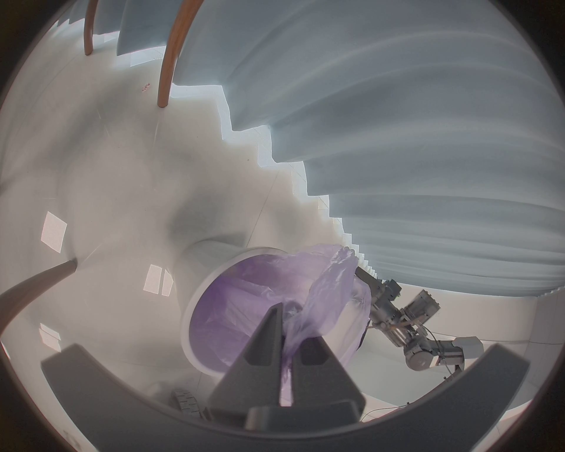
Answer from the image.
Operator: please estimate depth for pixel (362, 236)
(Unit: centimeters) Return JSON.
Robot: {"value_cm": 85.4}
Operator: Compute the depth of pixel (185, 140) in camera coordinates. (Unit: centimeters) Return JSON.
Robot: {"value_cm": 31.6}
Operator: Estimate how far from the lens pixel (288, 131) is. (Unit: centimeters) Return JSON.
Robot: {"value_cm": 36.7}
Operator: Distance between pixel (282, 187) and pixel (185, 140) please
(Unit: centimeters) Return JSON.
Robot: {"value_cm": 37.1}
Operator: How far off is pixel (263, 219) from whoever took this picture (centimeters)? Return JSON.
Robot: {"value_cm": 52.4}
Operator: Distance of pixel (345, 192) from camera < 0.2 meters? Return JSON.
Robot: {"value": false}
